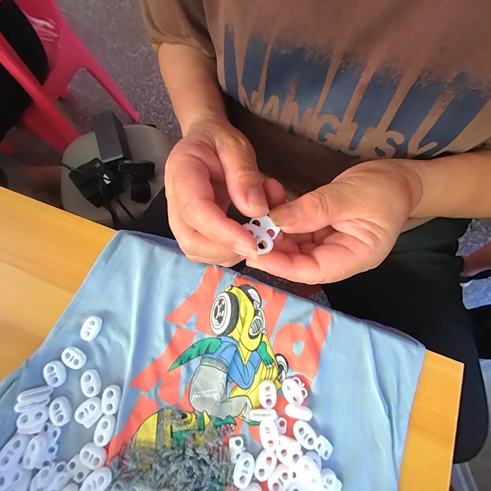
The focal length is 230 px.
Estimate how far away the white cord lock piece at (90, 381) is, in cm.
20.8
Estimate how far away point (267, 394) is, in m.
0.202
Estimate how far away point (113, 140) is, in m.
0.503
